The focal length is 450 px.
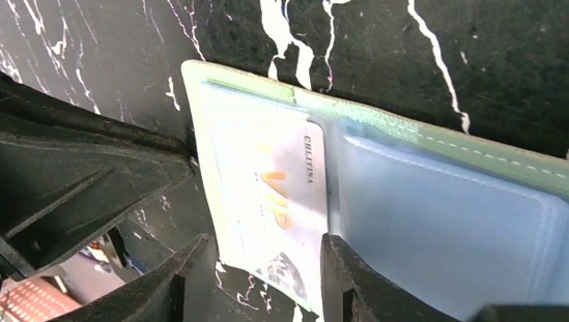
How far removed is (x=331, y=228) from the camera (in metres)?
0.156

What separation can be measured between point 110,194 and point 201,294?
9.3cm

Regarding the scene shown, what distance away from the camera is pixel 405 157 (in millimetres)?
121

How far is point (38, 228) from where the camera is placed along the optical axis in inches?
7.44

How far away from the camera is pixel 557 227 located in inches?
3.90

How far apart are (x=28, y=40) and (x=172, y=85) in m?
0.169

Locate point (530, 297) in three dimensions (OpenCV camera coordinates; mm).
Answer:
(62, 35, 110)

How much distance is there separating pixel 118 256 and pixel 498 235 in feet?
1.203

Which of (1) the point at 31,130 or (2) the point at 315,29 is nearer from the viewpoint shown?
(2) the point at 315,29

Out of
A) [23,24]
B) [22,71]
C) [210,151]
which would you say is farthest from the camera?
[22,71]

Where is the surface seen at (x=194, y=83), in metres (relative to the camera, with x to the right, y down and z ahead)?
(-0.035, -0.030, 0.179)

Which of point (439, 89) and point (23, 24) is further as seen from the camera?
point (23, 24)

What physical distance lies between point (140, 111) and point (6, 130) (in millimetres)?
79

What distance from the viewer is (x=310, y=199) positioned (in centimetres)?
15.7

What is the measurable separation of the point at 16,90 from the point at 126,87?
0.057 metres

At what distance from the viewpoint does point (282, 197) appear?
0.168 metres

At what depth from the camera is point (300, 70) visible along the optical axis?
142 mm

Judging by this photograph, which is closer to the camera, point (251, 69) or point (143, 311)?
point (143, 311)

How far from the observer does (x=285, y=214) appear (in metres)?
0.171

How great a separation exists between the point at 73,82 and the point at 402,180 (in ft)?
0.775

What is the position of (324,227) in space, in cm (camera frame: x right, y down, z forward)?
(1.4, 2.4, 15.9)

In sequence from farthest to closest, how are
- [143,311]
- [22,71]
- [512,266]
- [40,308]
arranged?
1. [40,308]
2. [22,71]
3. [512,266]
4. [143,311]

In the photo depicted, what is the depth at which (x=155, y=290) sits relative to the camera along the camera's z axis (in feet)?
0.301
